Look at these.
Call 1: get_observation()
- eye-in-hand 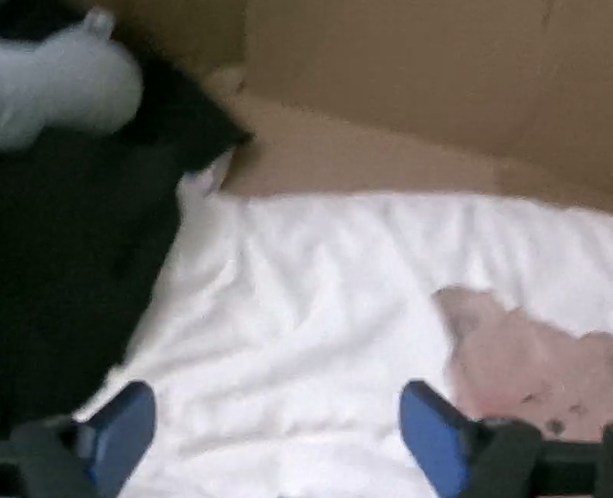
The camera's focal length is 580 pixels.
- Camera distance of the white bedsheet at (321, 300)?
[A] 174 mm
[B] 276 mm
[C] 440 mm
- C
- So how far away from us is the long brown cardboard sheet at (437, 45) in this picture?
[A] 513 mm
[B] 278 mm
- A
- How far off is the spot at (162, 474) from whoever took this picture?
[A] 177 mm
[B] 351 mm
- B
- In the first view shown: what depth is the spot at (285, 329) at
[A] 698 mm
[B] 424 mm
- B
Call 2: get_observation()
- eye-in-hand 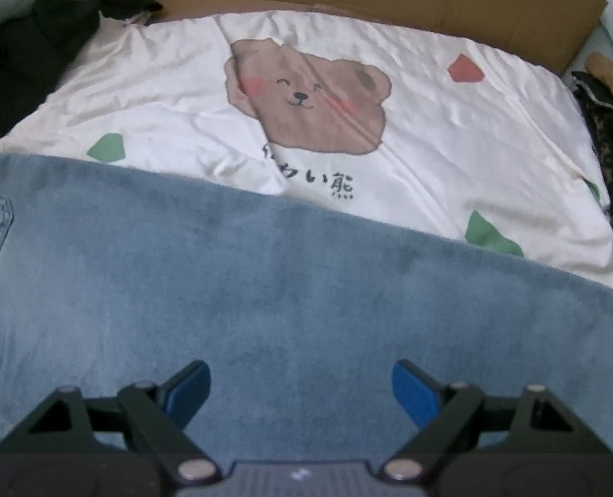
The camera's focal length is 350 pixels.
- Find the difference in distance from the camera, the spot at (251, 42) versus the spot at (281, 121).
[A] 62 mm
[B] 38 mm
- A
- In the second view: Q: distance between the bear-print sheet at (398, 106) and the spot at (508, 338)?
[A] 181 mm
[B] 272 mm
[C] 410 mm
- B
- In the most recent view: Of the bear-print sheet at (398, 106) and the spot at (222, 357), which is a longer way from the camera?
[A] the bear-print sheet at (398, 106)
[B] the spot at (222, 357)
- A
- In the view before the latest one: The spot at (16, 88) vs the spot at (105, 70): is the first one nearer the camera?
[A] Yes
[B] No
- A
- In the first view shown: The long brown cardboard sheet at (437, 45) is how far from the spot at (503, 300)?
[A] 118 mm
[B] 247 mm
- B
